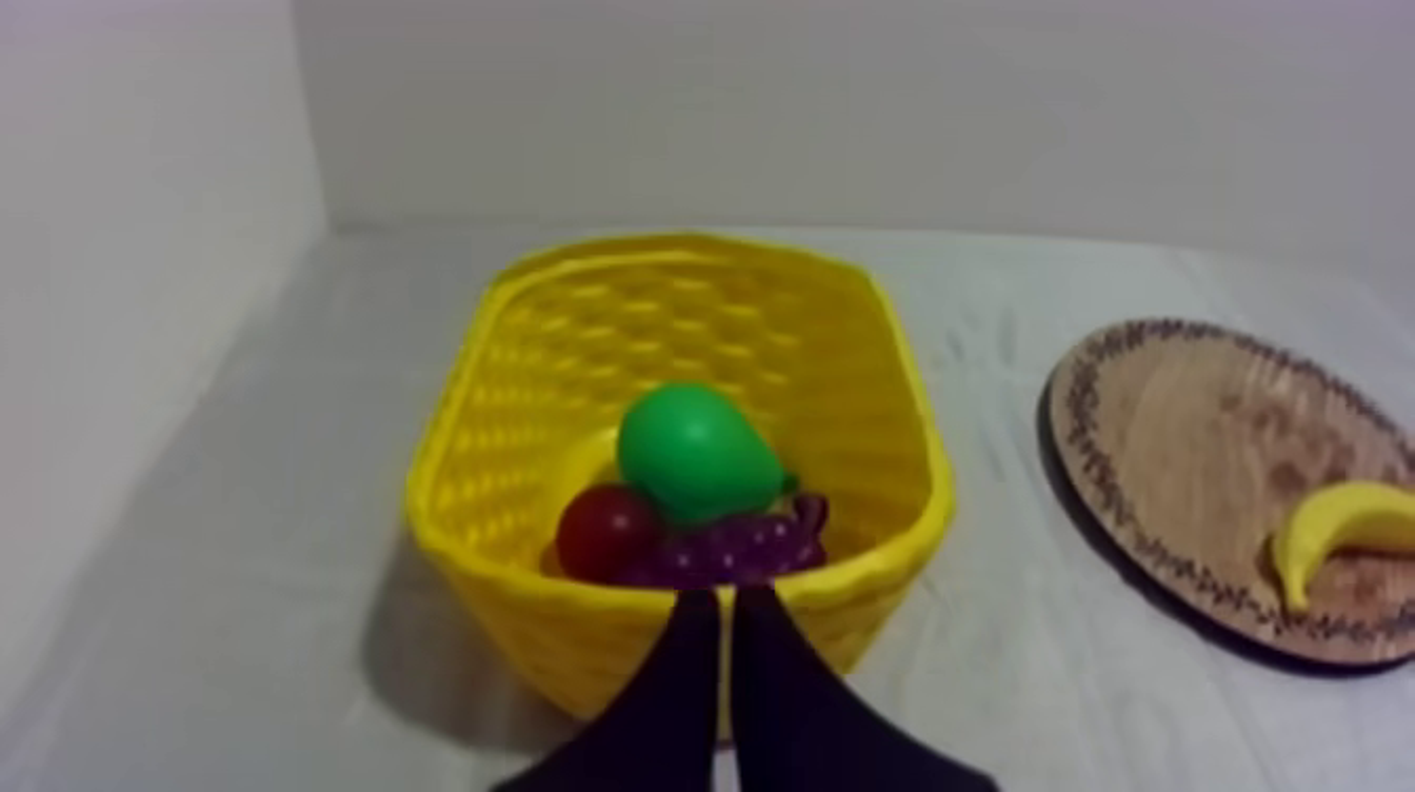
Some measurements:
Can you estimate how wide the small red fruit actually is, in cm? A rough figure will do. ~4 centimeters
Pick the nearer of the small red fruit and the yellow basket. the small red fruit
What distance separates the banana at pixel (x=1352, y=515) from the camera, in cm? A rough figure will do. ~33 centimeters
